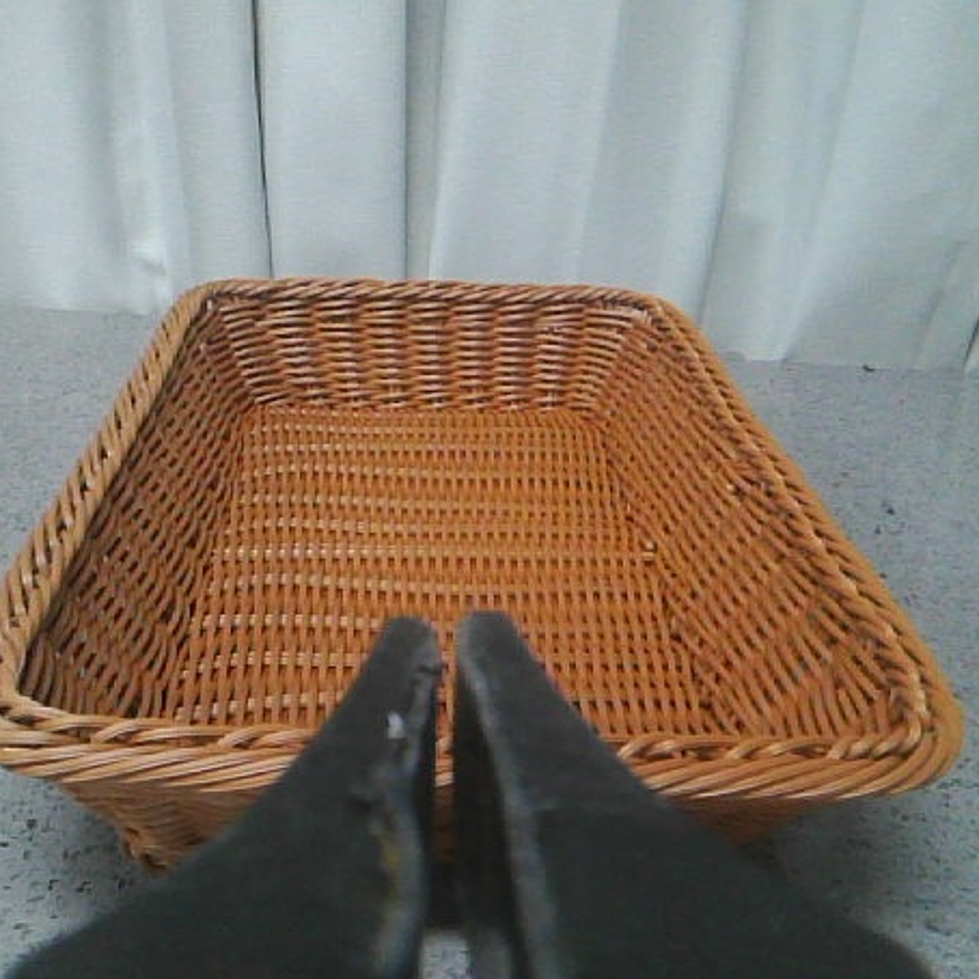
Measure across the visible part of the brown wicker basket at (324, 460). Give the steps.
Actual span ≈ 24.5 cm
Edges: (3, 582), (847, 542)
Span in pixels = sqrt((847 - 3)^2 + (582 - 542)^2) = 845 px
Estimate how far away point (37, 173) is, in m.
0.625
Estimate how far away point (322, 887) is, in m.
0.061
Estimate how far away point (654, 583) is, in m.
0.396
